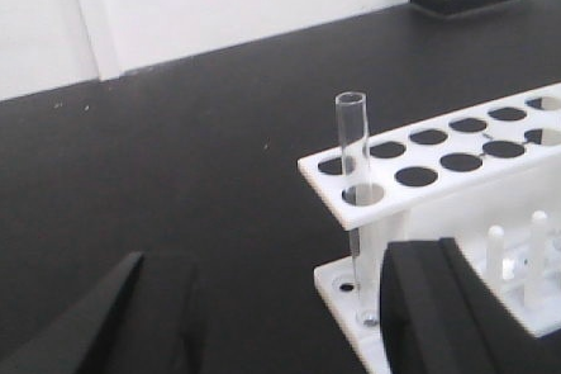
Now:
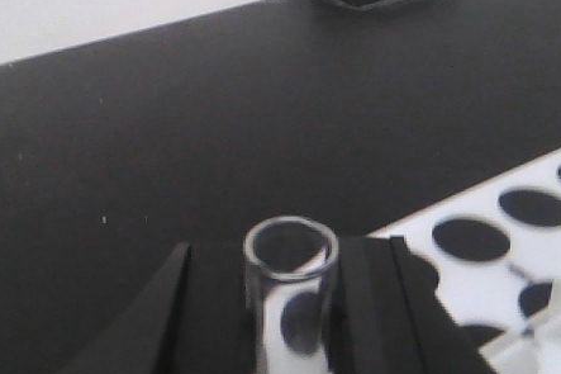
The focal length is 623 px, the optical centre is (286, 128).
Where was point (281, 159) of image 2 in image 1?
[379, 116]
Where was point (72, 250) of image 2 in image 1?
[248, 161]
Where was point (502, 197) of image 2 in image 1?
[491, 110]
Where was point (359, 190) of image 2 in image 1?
hidden
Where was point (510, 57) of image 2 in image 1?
[559, 53]
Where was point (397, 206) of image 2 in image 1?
hidden
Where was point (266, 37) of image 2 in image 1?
[372, 38]
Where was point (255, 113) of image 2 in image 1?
[362, 89]
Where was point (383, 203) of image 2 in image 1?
hidden
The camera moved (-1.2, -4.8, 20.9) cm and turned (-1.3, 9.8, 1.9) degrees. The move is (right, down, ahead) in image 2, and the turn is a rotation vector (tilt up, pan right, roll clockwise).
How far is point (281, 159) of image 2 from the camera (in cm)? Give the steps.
Same point in image 1: (379, 116)
Lens distortion: small
With the camera's turn undone = (379, 116) rotated by (1.3, -9.8, -1.9) degrees = (271, 101)
Shift in y = 101 - 159 = -58 px
Pixels from centre = 101 - 128 = -27 px
Depth = (focal length * move down - pixels from centre * move ahead) / shift = (623 * (-4.8) - (-27) * 20.9) / (-58) = (-2990.4 - (-564.3)) / (-58) = -2426.1 / (-58) = 41.8 cm
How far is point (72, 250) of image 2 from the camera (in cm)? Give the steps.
Same point in image 1: (248, 161)
Lens distortion: small
With the camera's turn undone = (248, 161) rotated by (1.3, -9.8, -1.9) degrees = (140, 151)
Shift in y = 151 - 250 = -99 px
Pixels from centre = 151 - 128 = 23 px
Depth = (focal length * move down - pixels from centre * move ahead) / shift = (623 * (-4.8) - 23 * 20.9) / (-99) = (-2990.4 - 480.7) / (-99) = -3471.1 / (-99) = 35.1 cm
